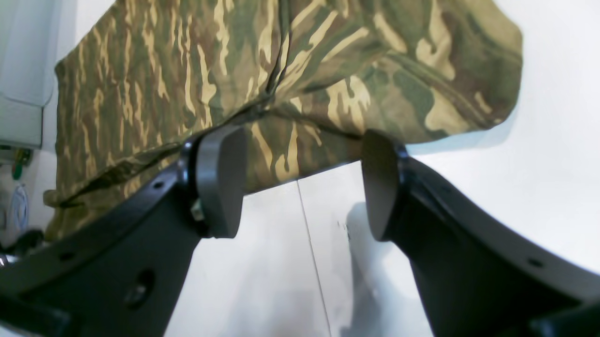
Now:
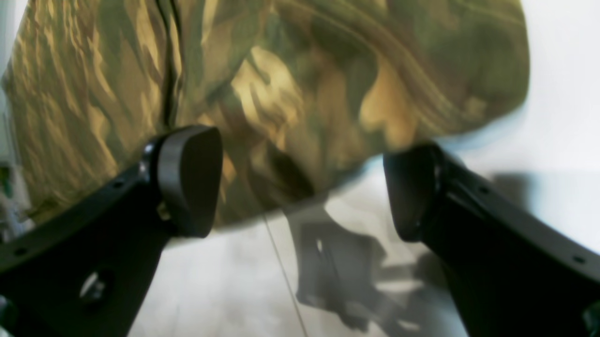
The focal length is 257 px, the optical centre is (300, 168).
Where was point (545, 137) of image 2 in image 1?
[473, 167]
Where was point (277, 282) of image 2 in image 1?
[308, 249]
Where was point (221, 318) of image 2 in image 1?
[251, 282]
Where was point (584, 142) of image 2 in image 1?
[489, 171]
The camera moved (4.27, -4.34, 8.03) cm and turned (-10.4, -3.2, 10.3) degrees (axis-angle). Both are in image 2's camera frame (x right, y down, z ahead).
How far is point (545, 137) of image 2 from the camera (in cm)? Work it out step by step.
Match in image 1: (473, 167)
Lens distortion: small
Corrected for the turn = (473, 167) rotated by (10.4, 3.2, -10.3) degrees = (493, 84)
Parallax in y = 84 - 137 = -53 px
Pixels from centre = 84 - 168 = -84 px
Depth = (focal length * move down - pixels from centre * move ahead) / parallax = (257 * (-4.34) - (-84) * 8.03) / (-53) = (-1115.38 - (-674.52)) / (-53) = -440.86 / (-53) = 8.3 cm
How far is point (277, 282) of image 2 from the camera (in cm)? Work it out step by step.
Match in image 1: (308, 249)
Lens distortion: small
Corrected for the turn = (308, 249) rotated by (10.4, 3.2, -10.3) degrees = (332, 197)
Parallax in y = 197 - 282 = -85 px
Pixels from centre = 197 - 168 = 29 px
Depth = (focal length * move down - pixels from centre * move ahead) / parallax = (257 * (-4.34) - 29 * 8.03) / (-85) = (-1115.38 - 232.87) / (-85) = -1348.25 / (-85) = 15.9 cm
